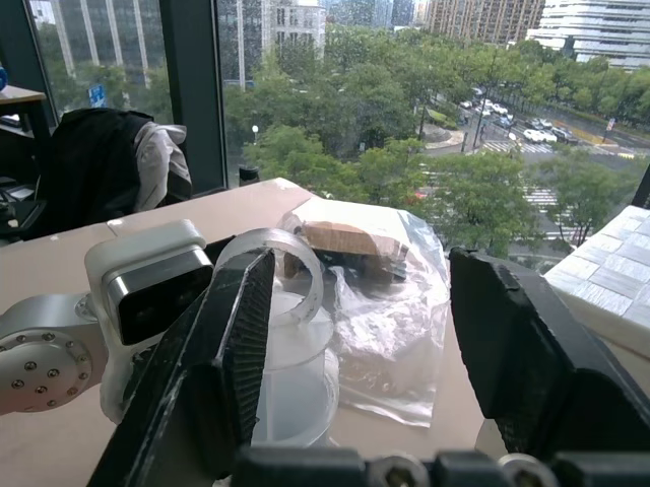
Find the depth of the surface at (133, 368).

Around 181 millimeters.

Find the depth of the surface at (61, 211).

Around 878 millimeters.

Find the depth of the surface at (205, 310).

Around 69 millimeters.

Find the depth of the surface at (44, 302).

Around 236 millimeters.

